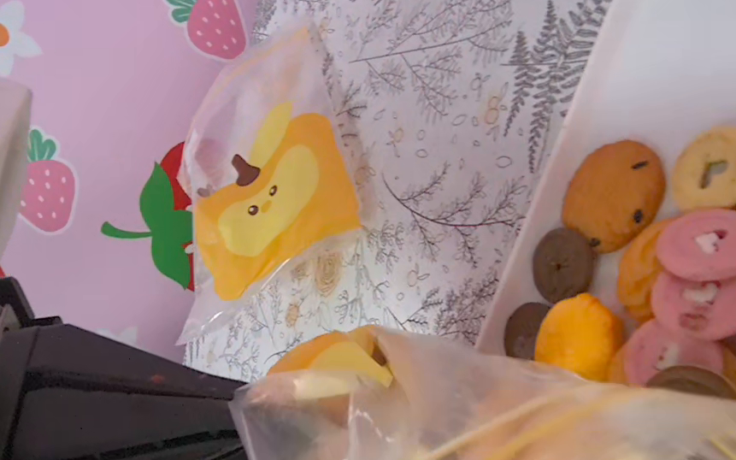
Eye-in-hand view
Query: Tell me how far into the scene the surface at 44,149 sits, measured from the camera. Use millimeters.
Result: Close to 593mm.
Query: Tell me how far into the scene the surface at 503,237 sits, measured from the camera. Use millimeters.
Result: Close to 290mm.
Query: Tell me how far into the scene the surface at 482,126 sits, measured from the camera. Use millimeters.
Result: Close to 320mm.
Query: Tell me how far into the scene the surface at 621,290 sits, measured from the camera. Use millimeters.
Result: Close to 220mm.
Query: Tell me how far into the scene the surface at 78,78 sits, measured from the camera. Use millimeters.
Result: Close to 601mm.
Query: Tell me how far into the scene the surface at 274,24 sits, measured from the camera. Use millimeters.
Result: Close to 568mm.
